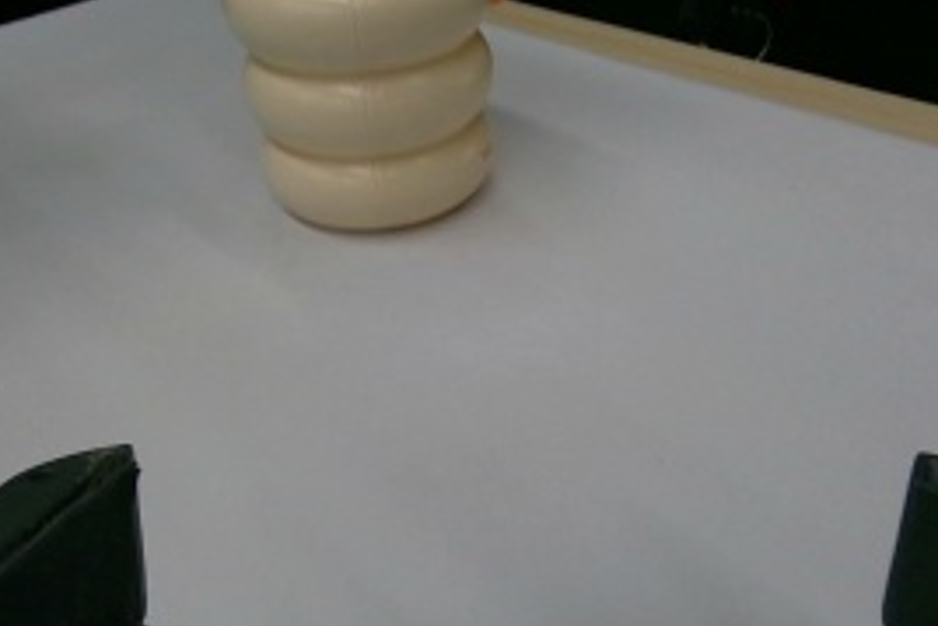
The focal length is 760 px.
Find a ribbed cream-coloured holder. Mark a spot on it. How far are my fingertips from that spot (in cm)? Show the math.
Where the fingertips would meet: pixel (496, 457), depth ≈ 11.2 cm
Ribbed cream-coloured holder: pixel (369, 61), depth ≈ 26.9 cm
Forward = object depth - fingertip depth = 26.9 - 11.2 = 15.7 cm
Right of the fingertips ≈ -3.3 cm
Down from the fingertips ≈ -13.1 cm
Total distance = √(forward² + right² + down²) = √(15.7² + (-3.3)² + (-13.1)²) = 20.7 cm
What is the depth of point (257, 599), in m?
0.200
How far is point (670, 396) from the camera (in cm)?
24.0
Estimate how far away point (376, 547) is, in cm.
20.9
